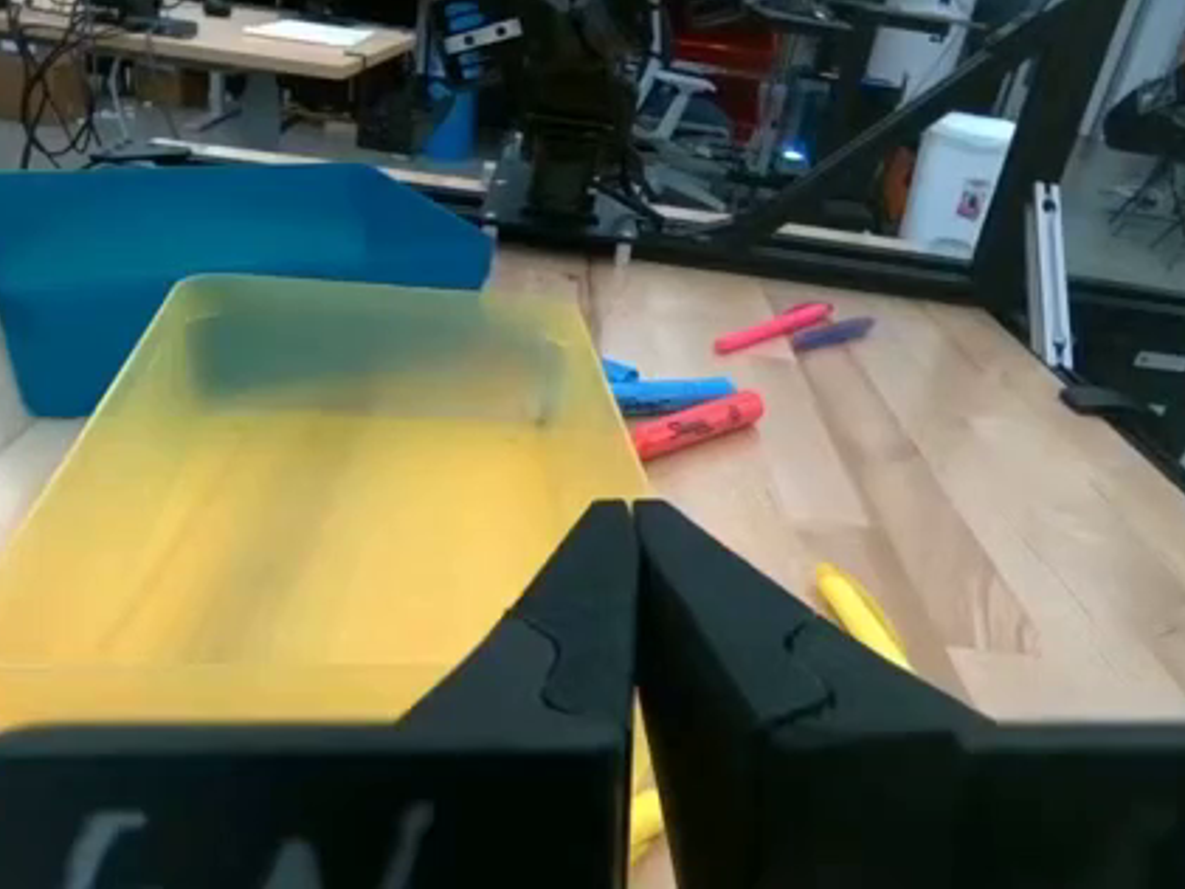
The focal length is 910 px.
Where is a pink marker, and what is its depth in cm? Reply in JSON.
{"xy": [812, 313], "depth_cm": 65.8}
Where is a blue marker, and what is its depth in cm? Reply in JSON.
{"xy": [668, 395], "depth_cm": 49.6}
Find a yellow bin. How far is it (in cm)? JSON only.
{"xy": [356, 443], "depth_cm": 43.3}
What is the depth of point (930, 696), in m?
0.06
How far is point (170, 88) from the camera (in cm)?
290.4
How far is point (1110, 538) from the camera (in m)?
0.45
